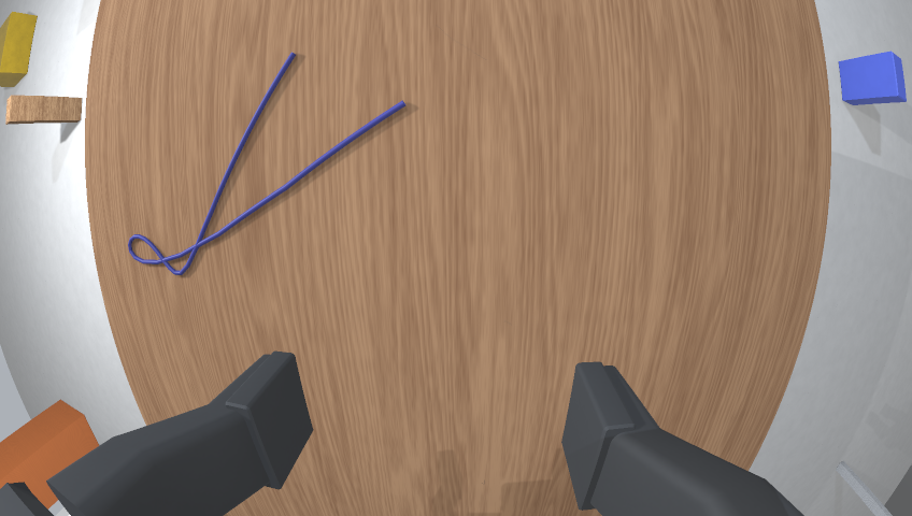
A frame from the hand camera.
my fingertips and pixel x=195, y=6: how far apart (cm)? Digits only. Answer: 30.0
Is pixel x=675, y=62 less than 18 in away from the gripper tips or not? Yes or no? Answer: Yes
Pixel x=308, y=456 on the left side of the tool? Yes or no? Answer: Yes
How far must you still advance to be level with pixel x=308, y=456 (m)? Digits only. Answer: 0.123
